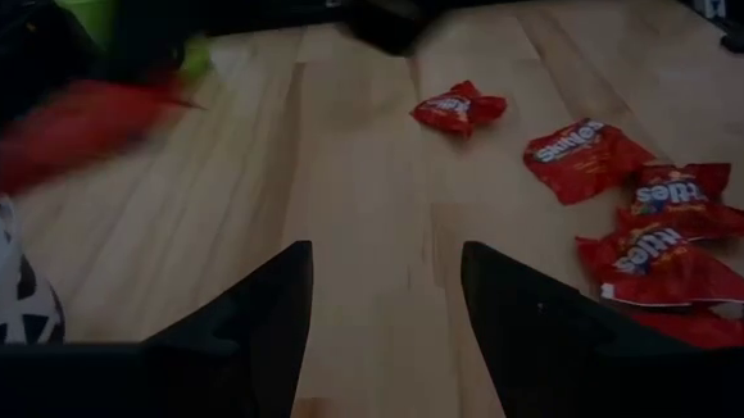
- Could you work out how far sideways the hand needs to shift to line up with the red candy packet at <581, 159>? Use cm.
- 15.8 cm right
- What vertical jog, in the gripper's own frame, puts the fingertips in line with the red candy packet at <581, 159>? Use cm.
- 2.8 cm down
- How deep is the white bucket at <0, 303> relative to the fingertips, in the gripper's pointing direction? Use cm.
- 7.6 cm
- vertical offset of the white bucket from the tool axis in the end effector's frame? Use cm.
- 6.7 cm down
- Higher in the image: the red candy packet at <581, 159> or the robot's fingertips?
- the red candy packet at <581, 159>
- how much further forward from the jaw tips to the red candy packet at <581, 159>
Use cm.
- 20.3 cm
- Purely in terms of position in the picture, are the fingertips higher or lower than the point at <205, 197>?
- lower
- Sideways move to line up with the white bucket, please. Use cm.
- 18.7 cm left
